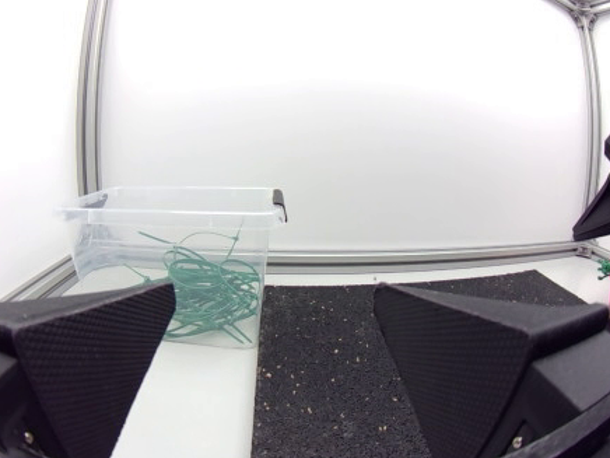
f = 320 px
checking depth order, the spot at pixel [484, 3] or the spot at pixel [374, 441] nearer the camera? Answer: the spot at pixel [374, 441]
Please tell me the depth of the spot at pixel [95, 171] as seen from the camera. Answer: 53.7 cm
is the camera less than 38 cm away from the spot at pixel [344, 104]
(Y/N) Answer: N
Give the depth of the spot at pixel [364, 220] relative to the camera. Answer: 64.9 cm
Where along the depth axis is the spot at pixel [241, 271], counting from the camera? Answer: 33.5 cm
How far does the spot at pixel [323, 32] lie from the point of view of this shot? Answer: 53.9 cm
